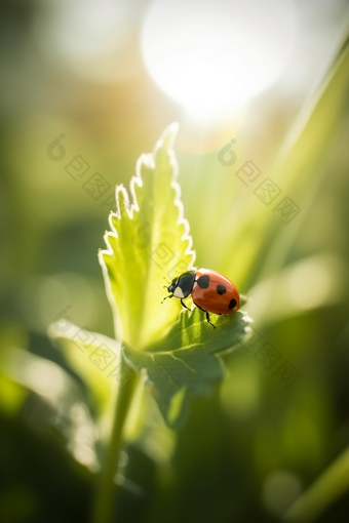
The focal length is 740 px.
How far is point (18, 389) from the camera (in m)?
0.09
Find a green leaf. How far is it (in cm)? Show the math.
Location: (147, 247)
Opposite edges: (134, 348), (169, 126)
Span in the image = √((169 - 134)² + (348 - 126)²) = 225 px
True span ≈ 2.2 cm
Distance from the camera = focal length × true span / span in the image = 740 × 2.2 / 225 = 7.2 cm
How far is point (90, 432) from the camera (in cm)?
8.7
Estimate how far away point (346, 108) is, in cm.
9.3
